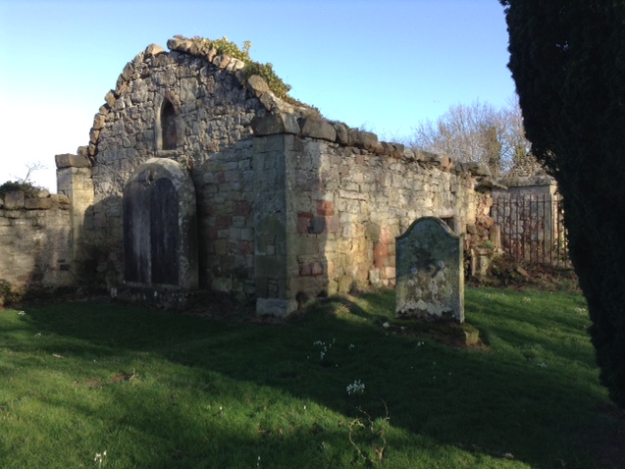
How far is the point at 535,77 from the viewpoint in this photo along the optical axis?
4588 millimetres

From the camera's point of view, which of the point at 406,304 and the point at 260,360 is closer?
the point at 260,360

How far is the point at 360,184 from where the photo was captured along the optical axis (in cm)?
934

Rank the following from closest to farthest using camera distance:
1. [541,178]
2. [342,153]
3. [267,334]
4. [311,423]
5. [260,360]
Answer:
[311,423], [260,360], [267,334], [342,153], [541,178]

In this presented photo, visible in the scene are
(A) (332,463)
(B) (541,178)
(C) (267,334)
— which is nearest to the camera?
(A) (332,463)

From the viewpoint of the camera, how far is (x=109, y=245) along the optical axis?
11.4 meters

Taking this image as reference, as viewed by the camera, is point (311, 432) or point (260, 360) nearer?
point (311, 432)

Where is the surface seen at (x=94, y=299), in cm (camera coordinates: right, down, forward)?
(-443, 133, 1075)

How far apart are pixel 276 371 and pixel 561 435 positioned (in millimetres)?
2739

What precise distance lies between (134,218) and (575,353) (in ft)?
25.2

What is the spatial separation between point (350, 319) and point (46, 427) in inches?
176

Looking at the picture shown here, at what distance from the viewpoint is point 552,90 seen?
4393mm

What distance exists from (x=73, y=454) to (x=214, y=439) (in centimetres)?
95

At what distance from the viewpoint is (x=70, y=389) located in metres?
4.77

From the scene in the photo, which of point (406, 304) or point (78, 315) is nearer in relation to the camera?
point (406, 304)

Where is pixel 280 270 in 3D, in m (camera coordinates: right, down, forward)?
(-0.48, 0.53, 7.77)

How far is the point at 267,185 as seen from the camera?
312 inches

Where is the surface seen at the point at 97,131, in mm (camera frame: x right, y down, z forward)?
(-4651, -2219, 11434)

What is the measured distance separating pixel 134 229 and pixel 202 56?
11.2 ft

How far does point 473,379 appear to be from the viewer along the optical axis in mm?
5299

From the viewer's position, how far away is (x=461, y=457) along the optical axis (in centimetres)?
366

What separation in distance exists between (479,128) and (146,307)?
25.4 m

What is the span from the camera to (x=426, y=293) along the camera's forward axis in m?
7.11
